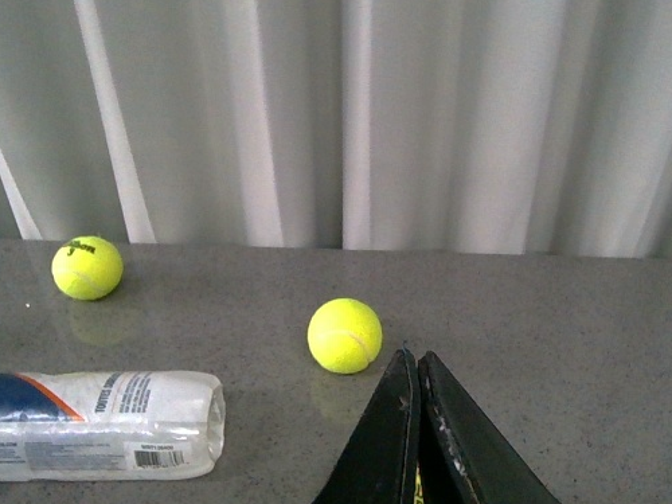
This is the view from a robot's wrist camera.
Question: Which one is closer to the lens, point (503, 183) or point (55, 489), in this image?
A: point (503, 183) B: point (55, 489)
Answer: B: point (55, 489)

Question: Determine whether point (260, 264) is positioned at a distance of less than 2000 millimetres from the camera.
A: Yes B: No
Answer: A: Yes

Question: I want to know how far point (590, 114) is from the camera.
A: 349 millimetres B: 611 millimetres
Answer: B: 611 millimetres

